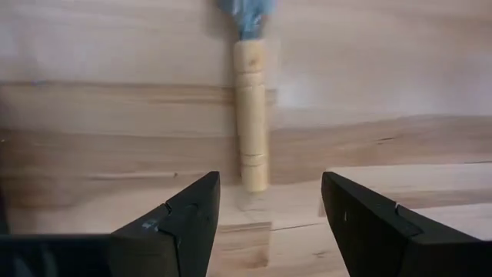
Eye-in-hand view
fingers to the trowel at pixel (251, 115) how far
Around 6.0cm, I'd say.
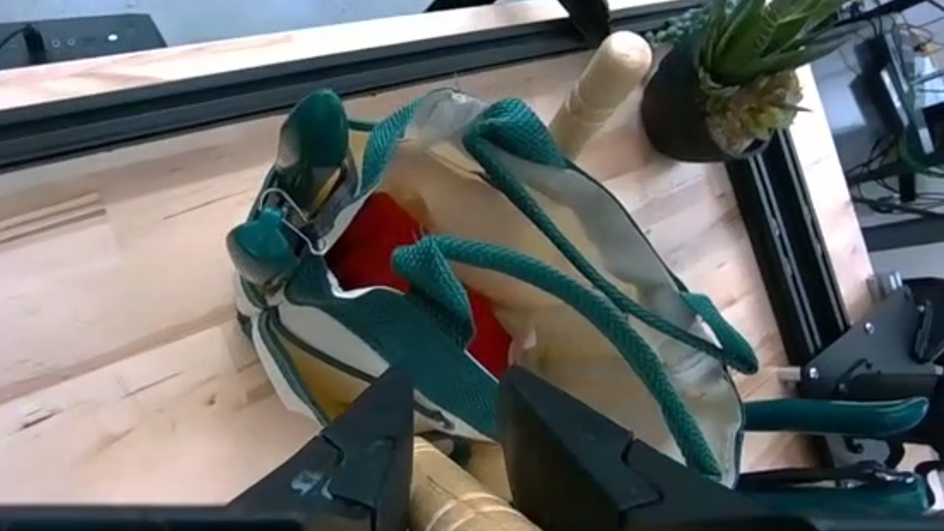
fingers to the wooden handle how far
Around 12.5cm, I'd say.
